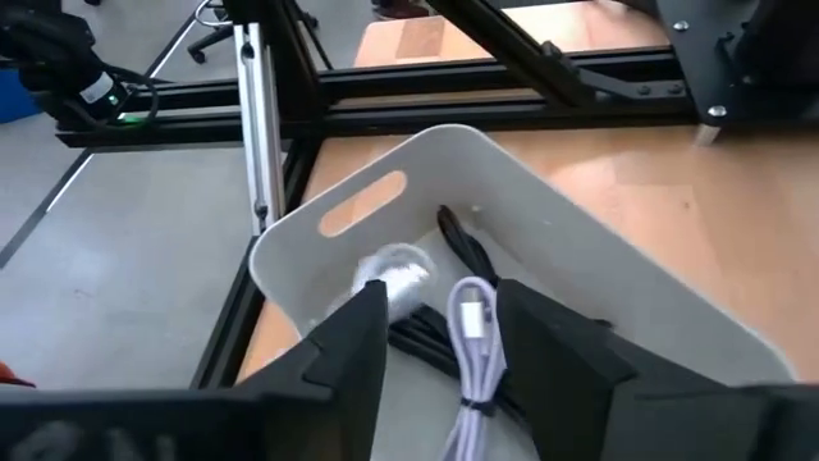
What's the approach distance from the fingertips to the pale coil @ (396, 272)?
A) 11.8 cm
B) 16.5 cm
A
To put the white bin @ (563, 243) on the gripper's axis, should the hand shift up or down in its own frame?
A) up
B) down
B
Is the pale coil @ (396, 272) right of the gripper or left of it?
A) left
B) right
A
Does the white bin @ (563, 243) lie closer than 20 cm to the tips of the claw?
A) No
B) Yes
B
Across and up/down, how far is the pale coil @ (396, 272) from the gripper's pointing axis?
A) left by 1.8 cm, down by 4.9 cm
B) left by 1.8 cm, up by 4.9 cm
A
